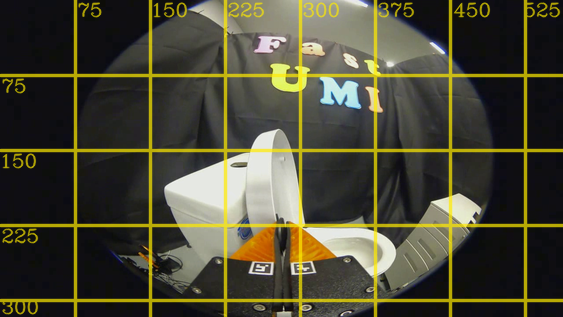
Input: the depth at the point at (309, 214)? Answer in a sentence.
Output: I'd say 111.4 centimetres.
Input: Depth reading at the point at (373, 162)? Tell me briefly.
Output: Around 112.4 centimetres.
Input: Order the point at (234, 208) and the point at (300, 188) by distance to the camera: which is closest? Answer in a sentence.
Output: The point at (234, 208) is the nearer one.
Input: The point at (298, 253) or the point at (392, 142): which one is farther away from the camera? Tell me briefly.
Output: Farther: the point at (392, 142)
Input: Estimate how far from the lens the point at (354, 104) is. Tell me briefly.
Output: Depth: 103.5 centimetres.
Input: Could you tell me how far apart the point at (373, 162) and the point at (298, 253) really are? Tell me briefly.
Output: roughly 129.7 centimetres
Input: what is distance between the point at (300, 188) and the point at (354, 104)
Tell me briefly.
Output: roughly 93.3 centimetres
